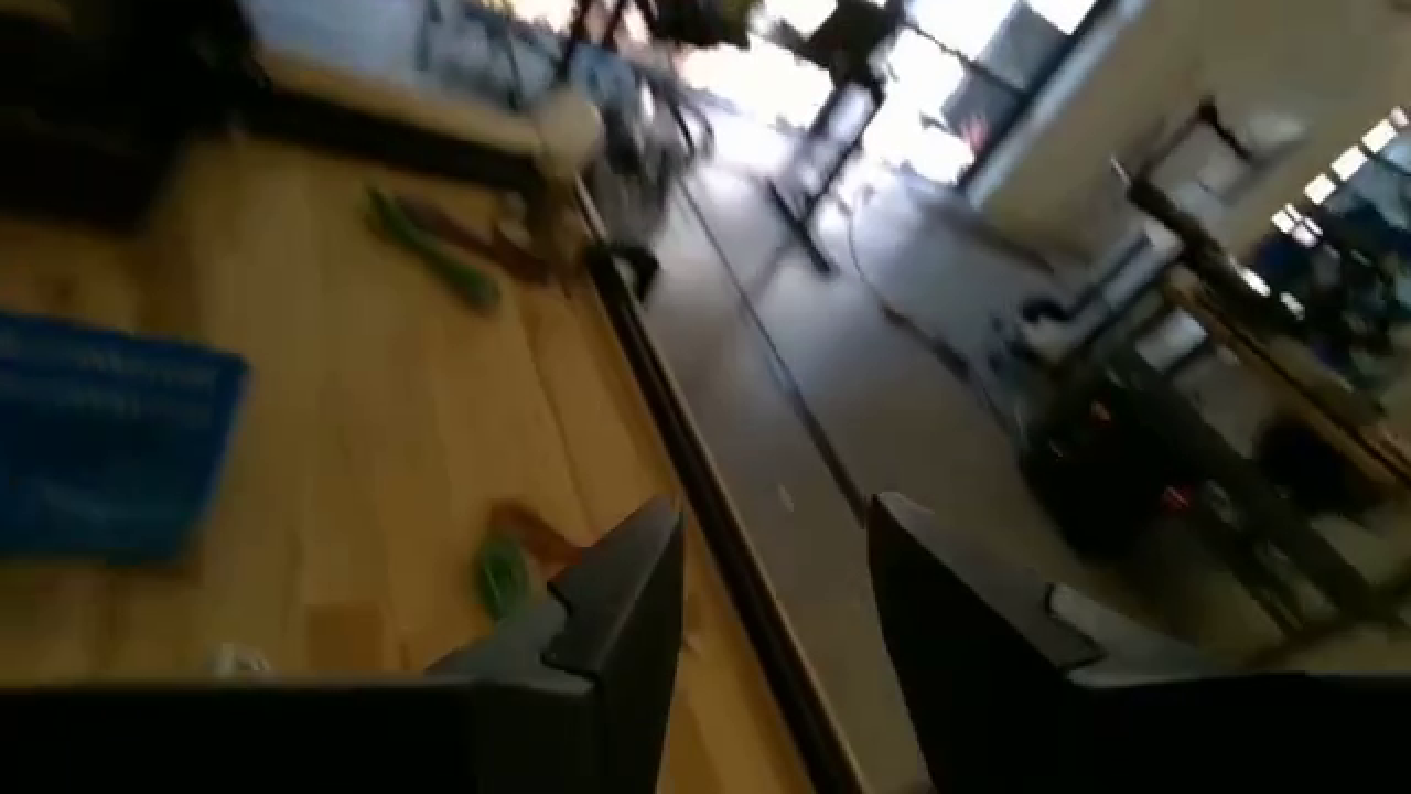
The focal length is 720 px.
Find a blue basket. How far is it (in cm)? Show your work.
Position in the image: (120, 400)
Edge pixels: (110, 559), (124, 334)
Size in the image = √((124 - 110)² + (559 - 334)²) = 225 px
Real size ≈ 11.8 cm
Depth = focal length × real size / size in the image = 720 × 11.8 / 225 = 37.8 cm
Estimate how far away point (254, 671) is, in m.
0.347
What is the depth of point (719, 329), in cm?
261.6
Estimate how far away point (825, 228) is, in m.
3.786
